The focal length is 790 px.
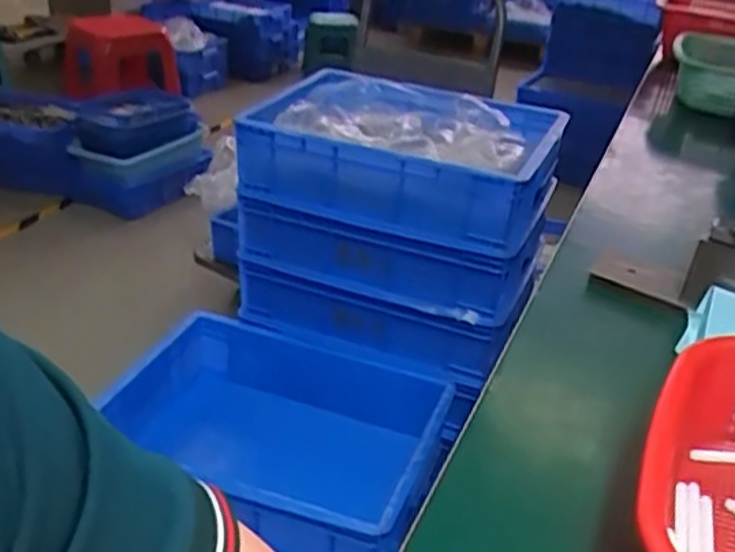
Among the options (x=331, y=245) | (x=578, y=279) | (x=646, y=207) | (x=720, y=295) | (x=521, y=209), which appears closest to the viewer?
(x=720, y=295)

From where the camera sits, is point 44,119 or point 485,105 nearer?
point 485,105

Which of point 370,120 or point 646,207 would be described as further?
point 370,120

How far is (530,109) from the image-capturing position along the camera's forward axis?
3.745 feet

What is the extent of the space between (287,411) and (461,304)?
334 mm

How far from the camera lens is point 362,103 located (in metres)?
1.226

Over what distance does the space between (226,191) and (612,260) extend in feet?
4.141

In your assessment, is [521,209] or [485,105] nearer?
[521,209]

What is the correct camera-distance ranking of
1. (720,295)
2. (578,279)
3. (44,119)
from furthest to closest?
1. (44,119)
2. (578,279)
3. (720,295)

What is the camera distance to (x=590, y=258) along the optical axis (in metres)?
0.708

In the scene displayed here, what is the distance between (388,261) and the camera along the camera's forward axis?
1049 mm

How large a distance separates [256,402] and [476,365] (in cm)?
35.0

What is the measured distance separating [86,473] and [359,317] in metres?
0.869

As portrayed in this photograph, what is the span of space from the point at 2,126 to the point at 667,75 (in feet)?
6.671

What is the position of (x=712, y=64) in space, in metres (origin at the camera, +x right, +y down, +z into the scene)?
(0.421, -0.258, 0.959)

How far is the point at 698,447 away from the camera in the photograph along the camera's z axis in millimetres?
473

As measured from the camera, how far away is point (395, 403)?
44.43 inches

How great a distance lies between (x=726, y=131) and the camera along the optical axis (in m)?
0.982

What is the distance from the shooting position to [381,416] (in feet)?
3.729

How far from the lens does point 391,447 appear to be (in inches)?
44.61

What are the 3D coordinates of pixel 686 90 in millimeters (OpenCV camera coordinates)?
(436, -253, 1075)

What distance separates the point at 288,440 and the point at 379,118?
0.509 meters

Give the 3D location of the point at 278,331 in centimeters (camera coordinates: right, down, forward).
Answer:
(-13.3, 8.2, 117.0)
